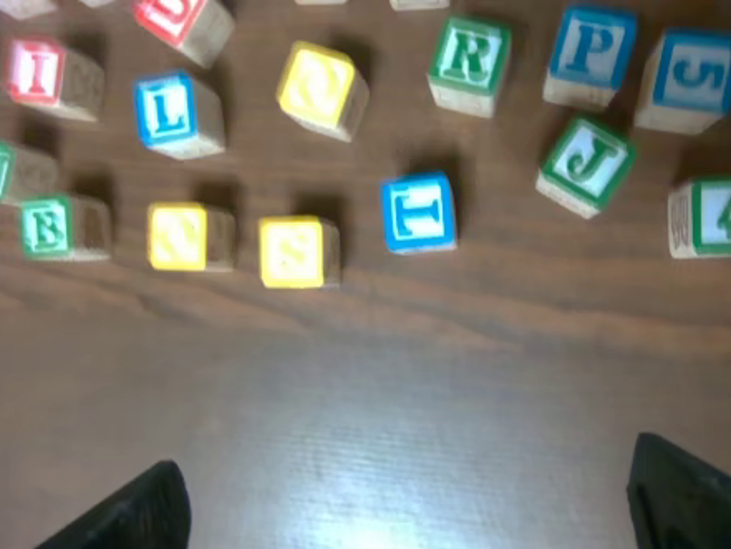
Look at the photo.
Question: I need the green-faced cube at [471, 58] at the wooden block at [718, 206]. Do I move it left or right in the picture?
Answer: Right

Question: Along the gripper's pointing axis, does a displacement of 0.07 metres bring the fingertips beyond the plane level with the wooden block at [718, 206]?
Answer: No

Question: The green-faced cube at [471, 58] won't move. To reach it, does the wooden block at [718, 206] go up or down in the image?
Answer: Up

